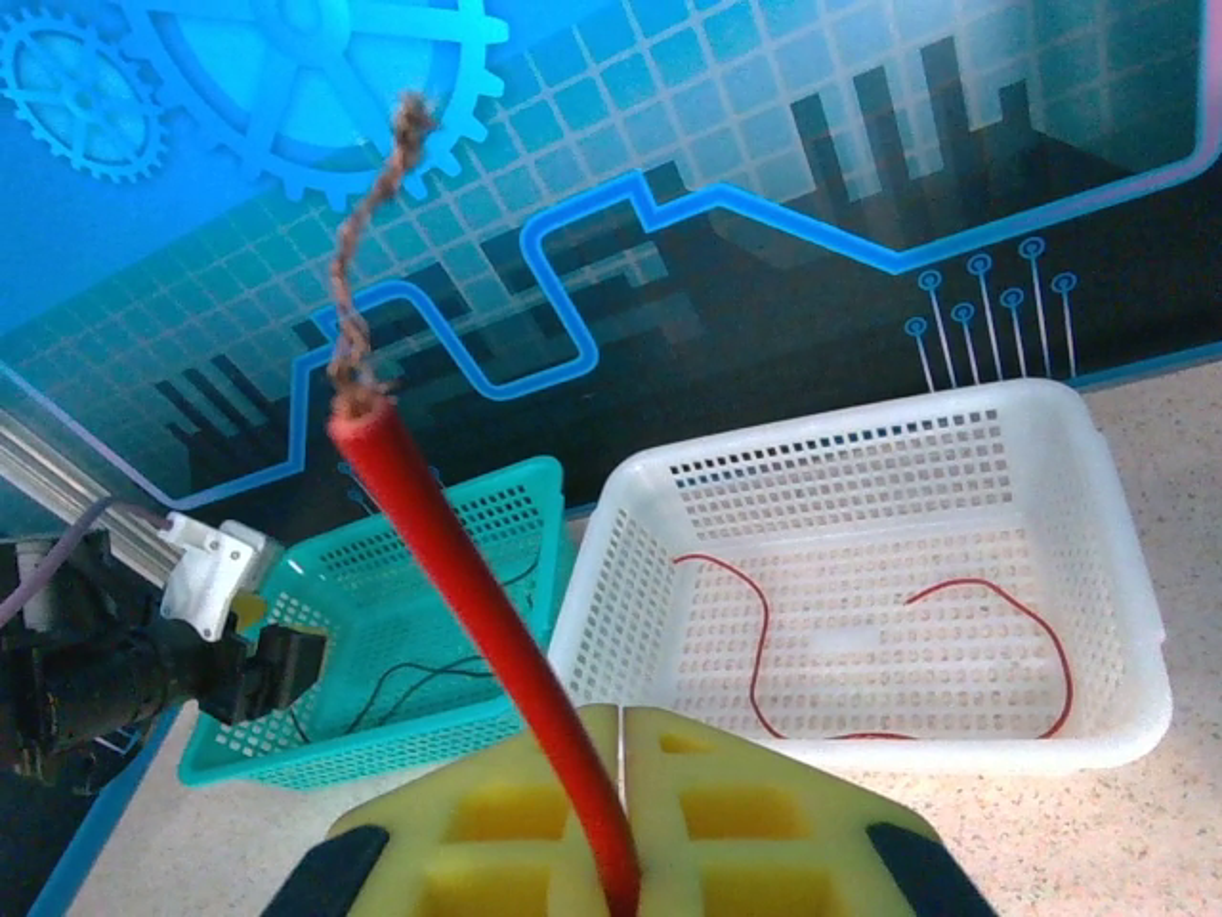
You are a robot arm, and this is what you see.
**Question:** With col = int(2 * x / width), which index would the teal basket at <350, 583> get, column 1 or column 0?
**Answer:** column 0

**Question:** Should a person facing the camera turn left to look at the teal basket at <350, 583>?
**Answer:** no

**Question:** A crop window starts centred on the image; to bring it closer to the white basket at <860, 507>, should it slide right or left?
**Answer:** right

